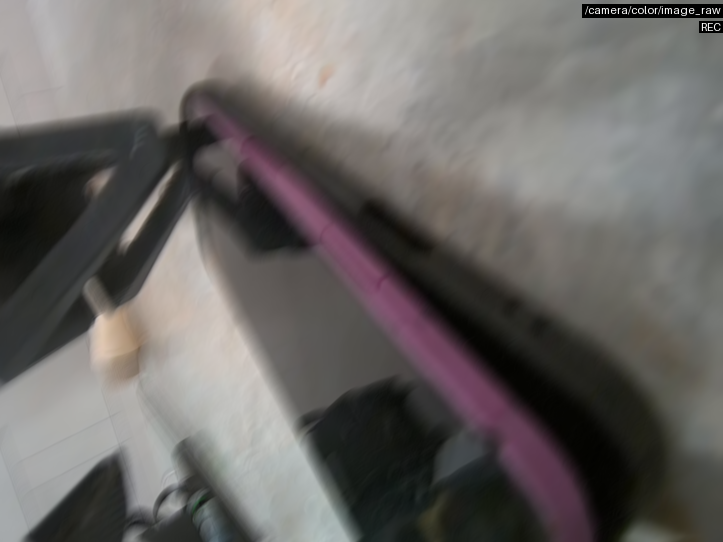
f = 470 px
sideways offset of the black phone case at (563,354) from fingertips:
4 cm to the right
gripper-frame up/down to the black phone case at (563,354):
4 cm up
